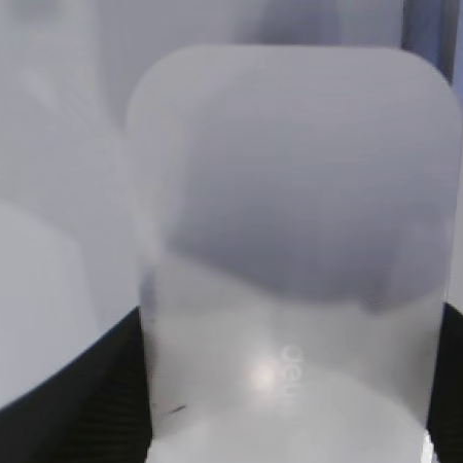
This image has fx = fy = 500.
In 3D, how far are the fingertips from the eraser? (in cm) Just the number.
3.5
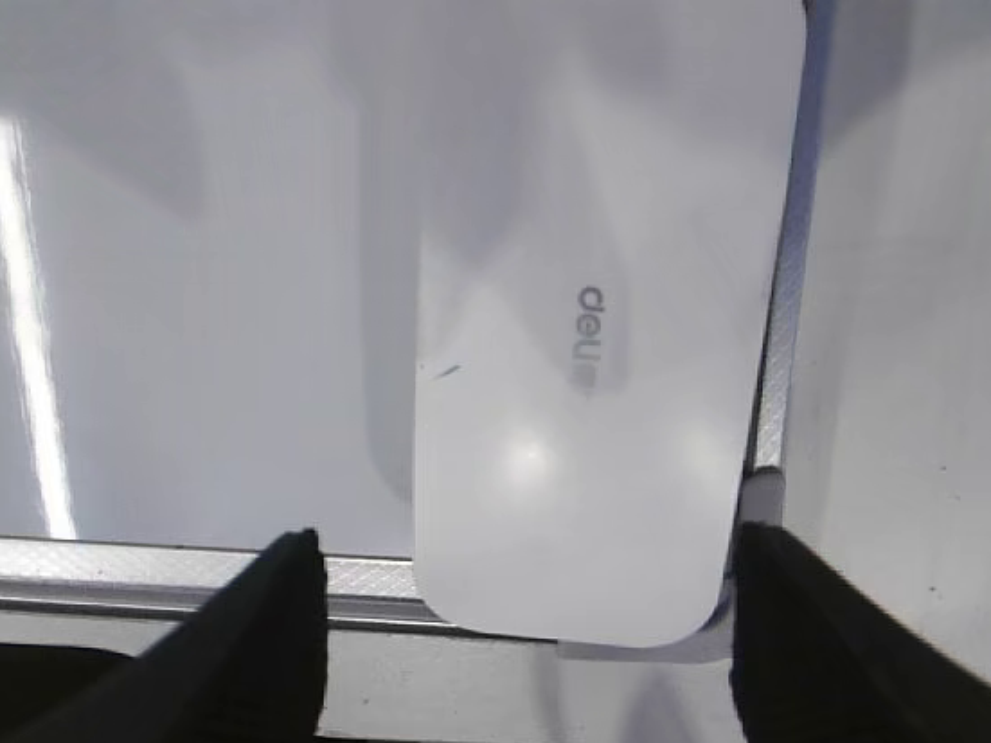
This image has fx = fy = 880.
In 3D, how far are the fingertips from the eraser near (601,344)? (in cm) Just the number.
5.0
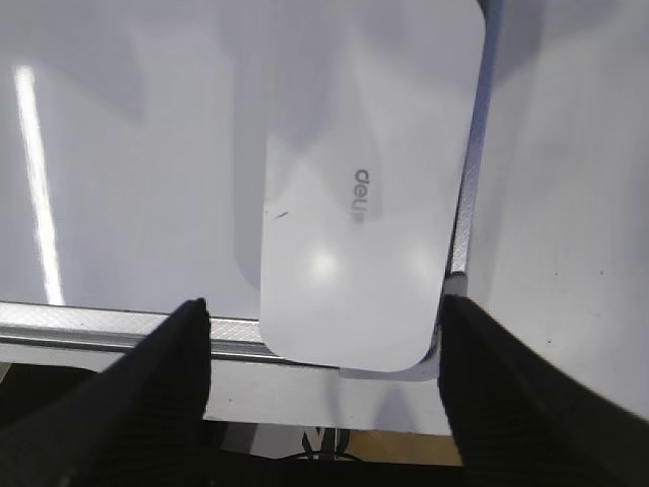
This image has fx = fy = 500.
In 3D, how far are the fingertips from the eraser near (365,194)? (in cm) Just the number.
5.1
